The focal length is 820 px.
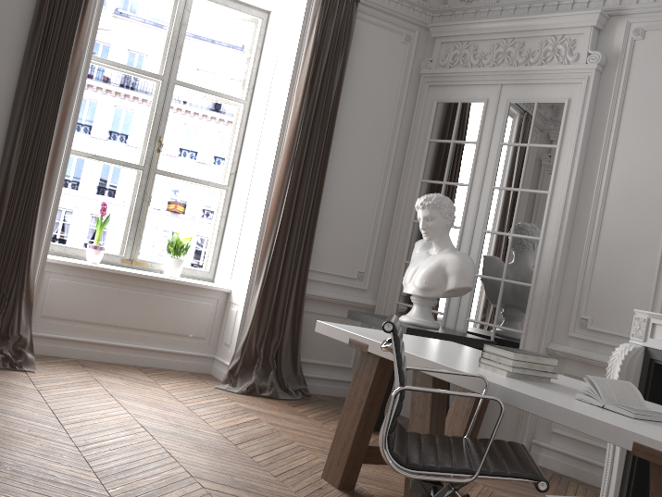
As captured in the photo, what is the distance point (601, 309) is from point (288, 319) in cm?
228

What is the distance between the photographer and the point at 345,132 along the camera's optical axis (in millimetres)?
6523

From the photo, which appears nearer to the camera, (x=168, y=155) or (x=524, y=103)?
(x=524, y=103)

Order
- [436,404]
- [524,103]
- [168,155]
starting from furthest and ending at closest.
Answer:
[168,155] → [524,103] → [436,404]

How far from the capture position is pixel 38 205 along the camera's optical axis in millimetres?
5387

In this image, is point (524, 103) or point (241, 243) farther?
point (241, 243)

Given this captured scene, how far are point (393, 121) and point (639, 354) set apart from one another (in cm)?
289

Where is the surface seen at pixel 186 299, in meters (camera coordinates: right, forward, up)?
(-1.12, 6.38, -0.39)

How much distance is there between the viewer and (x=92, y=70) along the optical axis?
29.5 feet

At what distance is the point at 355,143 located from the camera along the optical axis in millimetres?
6572

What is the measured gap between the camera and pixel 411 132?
669 centimetres

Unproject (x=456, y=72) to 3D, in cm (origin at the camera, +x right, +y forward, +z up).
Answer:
(100, 645, 140)

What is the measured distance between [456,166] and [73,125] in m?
2.85

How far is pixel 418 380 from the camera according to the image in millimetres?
4101

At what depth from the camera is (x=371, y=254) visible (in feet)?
22.1

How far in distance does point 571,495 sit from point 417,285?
5.27ft

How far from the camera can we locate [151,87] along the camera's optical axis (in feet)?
30.5

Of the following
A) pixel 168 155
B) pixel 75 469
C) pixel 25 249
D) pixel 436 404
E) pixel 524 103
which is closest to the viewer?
pixel 75 469

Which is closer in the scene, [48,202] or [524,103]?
[48,202]

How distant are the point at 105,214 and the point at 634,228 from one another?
378 centimetres

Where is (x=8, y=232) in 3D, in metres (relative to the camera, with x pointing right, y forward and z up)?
(-2.08, 5.30, 0.10)

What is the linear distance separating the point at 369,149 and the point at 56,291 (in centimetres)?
265

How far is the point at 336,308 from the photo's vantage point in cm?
662
